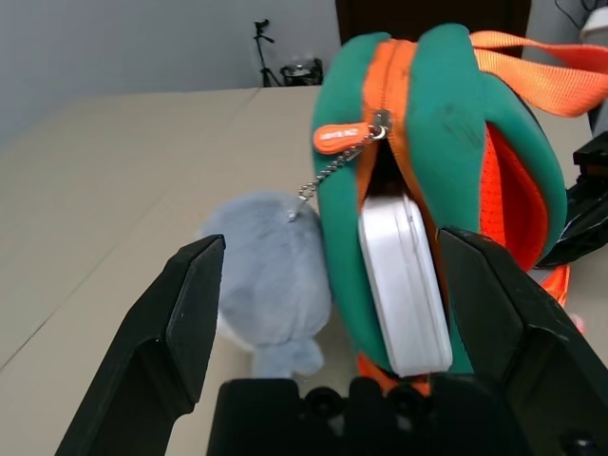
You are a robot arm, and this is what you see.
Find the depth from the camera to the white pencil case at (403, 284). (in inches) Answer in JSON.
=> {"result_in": 6.8}
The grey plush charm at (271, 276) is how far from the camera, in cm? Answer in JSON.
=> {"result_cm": 18.7}
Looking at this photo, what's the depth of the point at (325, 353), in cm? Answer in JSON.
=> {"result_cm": 33.2}
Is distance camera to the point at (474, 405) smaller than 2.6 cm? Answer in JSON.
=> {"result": false}
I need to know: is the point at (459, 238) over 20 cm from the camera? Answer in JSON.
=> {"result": false}
